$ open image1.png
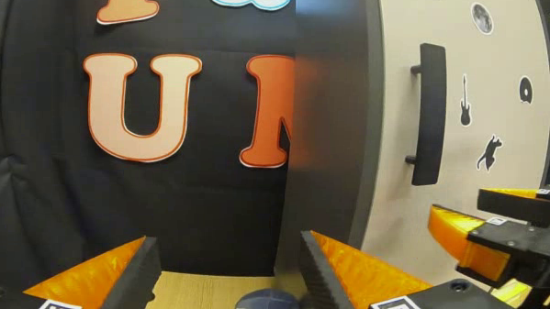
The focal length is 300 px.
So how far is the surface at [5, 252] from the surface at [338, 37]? 96.9 centimeters
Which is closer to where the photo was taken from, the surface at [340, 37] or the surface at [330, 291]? The surface at [330, 291]
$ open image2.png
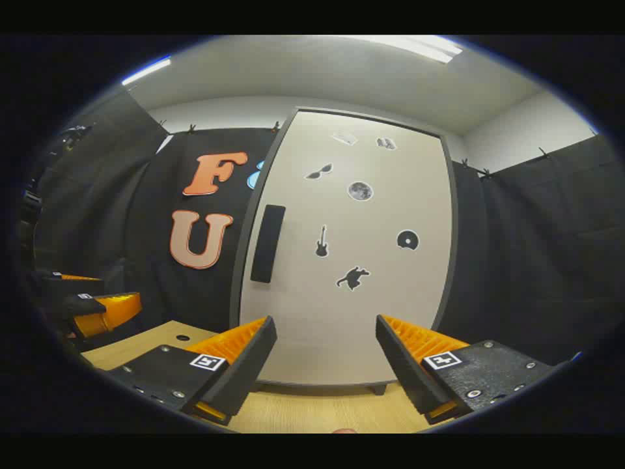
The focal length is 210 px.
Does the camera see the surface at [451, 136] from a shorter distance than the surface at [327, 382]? No
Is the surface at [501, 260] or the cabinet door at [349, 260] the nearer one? The cabinet door at [349, 260]
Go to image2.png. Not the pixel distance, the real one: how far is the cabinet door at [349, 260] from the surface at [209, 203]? 79.0 centimeters
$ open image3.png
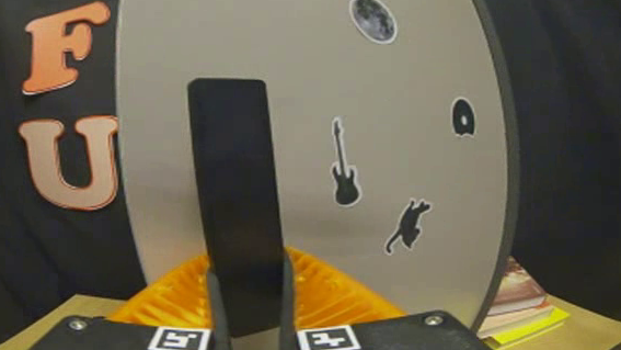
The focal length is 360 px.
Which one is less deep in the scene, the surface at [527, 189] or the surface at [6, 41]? The surface at [6, 41]
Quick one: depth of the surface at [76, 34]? 74.6 centimeters
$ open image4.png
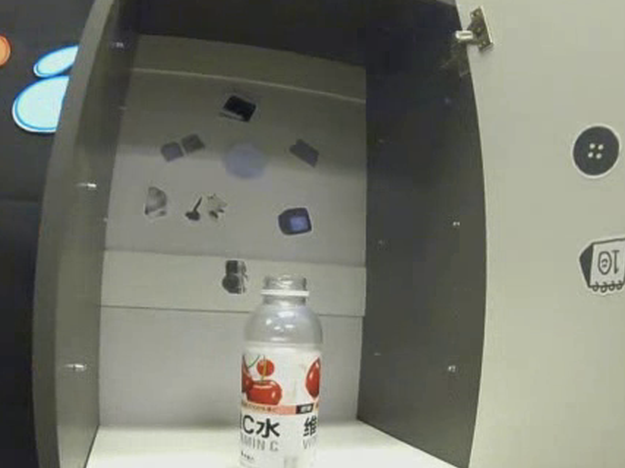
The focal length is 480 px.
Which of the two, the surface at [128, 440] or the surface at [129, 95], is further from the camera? The surface at [129, 95]
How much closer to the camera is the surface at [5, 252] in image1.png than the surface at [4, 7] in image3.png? 15.7 centimeters
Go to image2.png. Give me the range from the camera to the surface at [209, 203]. 88.6 centimeters
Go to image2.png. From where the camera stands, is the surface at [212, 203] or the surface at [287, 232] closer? The surface at [287, 232]
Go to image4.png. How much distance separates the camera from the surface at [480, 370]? 39.8 centimeters
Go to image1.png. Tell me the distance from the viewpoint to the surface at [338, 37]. 33.8 centimeters
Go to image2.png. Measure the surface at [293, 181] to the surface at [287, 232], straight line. 10.8 centimeters
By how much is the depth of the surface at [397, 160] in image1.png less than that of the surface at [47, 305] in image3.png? 47.6 centimeters
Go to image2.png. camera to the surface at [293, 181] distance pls 37.6 centimeters
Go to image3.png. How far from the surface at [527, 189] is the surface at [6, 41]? 161.4 centimeters
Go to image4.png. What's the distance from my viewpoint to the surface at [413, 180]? 56.7 centimeters
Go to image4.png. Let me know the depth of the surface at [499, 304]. 38.1 centimeters
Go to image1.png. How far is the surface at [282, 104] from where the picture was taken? 68.6 centimeters
